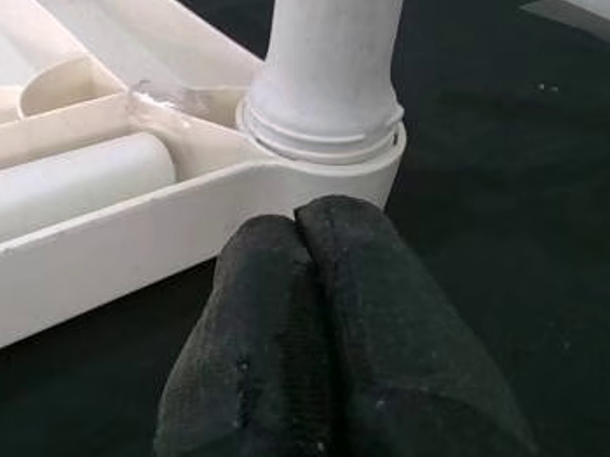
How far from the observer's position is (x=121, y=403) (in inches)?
7.83

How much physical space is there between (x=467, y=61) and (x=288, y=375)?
342 millimetres

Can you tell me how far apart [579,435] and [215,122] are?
5.70 inches

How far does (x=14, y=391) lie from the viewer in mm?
197

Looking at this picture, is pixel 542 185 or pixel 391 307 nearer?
pixel 391 307

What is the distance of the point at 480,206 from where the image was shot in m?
0.287

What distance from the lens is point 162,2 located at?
29.8cm

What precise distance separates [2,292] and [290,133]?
89 millimetres

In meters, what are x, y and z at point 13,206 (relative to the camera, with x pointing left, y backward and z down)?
(0.082, -0.197, -0.006)

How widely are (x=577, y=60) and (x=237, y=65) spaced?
8.75 inches

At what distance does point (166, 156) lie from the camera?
0.225 meters

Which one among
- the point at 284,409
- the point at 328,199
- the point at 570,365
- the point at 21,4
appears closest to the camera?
the point at 284,409

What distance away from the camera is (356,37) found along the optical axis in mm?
199

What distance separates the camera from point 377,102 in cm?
21.3

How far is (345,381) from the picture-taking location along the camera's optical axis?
0.067 metres

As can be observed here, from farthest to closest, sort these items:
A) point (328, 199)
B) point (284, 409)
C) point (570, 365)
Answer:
1. point (570, 365)
2. point (328, 199)
3. point (284, 409)

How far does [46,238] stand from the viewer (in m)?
0.181

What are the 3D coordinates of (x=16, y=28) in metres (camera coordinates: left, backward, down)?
(0.129, -0.308, -0.089)

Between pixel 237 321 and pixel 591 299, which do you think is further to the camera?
pixel 591 299

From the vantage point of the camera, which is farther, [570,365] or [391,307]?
[570,365]

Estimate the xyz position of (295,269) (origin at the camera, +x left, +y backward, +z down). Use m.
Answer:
(0.001, -0.079, 0.005)

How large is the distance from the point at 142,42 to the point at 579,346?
0.732 feet

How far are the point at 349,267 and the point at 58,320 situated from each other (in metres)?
0.148
